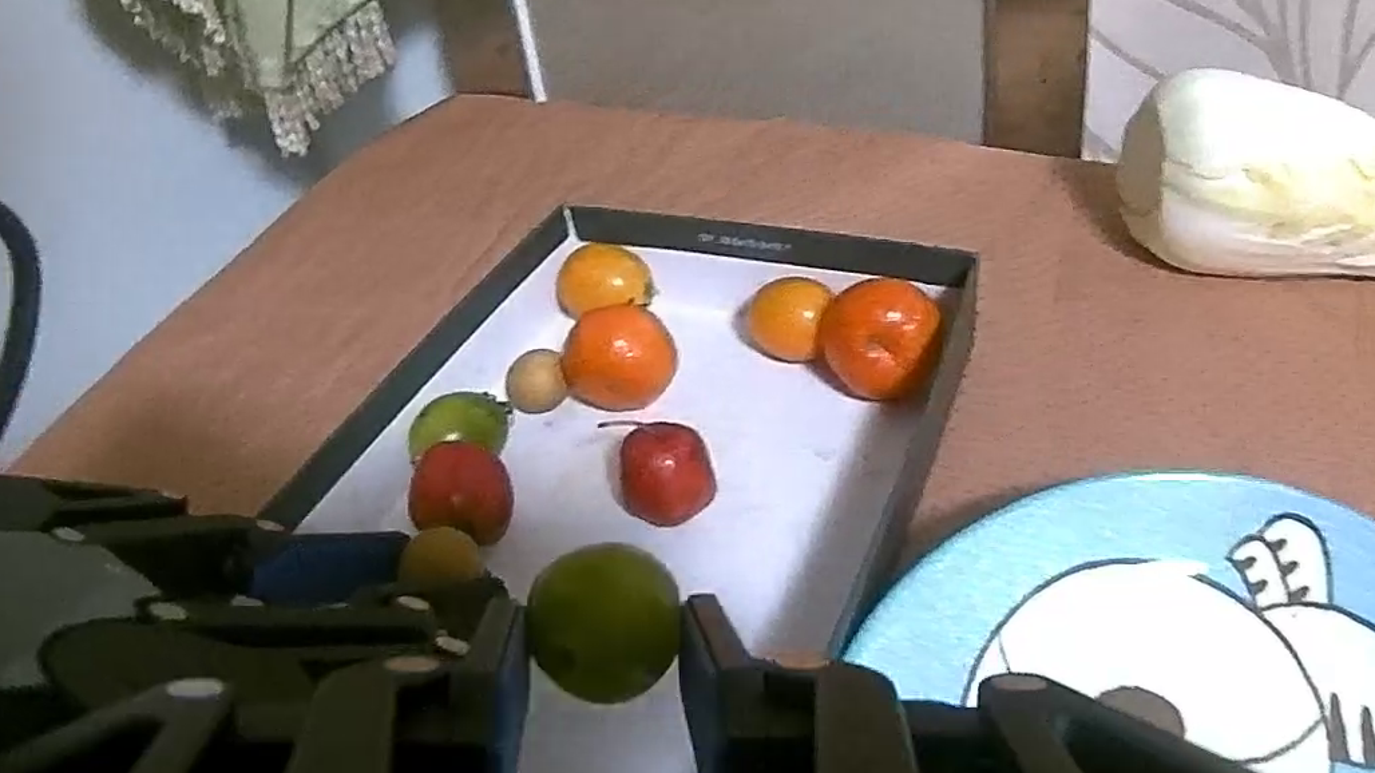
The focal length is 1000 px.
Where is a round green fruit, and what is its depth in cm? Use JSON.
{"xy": [602, 619], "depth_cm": 13.9}
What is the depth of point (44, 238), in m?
0.57
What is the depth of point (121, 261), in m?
0.63
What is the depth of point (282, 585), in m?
0.23
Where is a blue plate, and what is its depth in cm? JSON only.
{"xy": [1196, 547], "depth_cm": 24.3}
